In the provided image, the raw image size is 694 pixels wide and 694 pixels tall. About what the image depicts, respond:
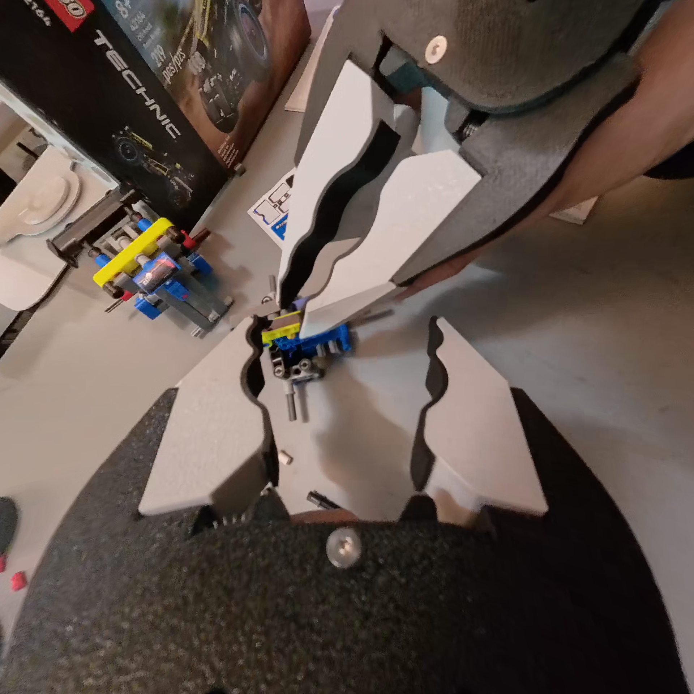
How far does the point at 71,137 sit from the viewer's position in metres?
0.17

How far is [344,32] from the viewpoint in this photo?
0.10 metres

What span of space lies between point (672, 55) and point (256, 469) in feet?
0.48

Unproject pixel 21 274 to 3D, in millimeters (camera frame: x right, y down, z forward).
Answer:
(-324, -72, 290)

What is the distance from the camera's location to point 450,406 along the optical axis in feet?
0.28

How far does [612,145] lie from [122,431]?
0.29 meters

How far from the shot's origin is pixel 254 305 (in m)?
0.22

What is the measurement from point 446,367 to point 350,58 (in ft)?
0.36

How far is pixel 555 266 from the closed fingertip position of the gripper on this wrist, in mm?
129

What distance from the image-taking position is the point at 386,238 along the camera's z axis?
10.3 cm

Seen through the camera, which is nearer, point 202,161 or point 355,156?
point 355,156

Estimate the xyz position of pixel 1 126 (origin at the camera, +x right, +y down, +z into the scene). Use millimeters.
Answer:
(-231, -147, 194)

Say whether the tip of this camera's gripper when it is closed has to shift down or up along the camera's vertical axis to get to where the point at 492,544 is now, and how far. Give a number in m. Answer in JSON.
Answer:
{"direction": "down", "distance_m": 0.049}

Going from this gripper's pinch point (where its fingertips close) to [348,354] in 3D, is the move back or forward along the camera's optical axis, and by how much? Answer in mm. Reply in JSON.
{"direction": "forward", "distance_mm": 35}

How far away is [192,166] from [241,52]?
10.2cm

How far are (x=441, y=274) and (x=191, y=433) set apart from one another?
102mm

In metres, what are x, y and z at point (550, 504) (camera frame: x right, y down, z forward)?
(0.042, 0.033, 0.060)

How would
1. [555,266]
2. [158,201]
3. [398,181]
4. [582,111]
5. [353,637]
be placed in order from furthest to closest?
[158,201]
[555,266]
[398,181]
[582,111]
[353,637]

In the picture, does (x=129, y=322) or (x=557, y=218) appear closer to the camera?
(x=557, y=218)

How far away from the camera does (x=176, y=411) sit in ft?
0.27

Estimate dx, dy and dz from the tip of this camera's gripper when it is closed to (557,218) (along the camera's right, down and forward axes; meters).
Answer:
(0.131, -0.066, 0.028)

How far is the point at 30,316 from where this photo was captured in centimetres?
27.7

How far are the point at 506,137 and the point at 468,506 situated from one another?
0.09 metres

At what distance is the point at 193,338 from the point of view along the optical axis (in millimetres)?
220

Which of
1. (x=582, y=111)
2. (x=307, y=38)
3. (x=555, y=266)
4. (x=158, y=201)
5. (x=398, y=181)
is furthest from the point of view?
(x=307, y=38)

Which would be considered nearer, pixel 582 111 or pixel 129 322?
pixel 582 111

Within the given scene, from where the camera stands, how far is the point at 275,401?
0.620 feet
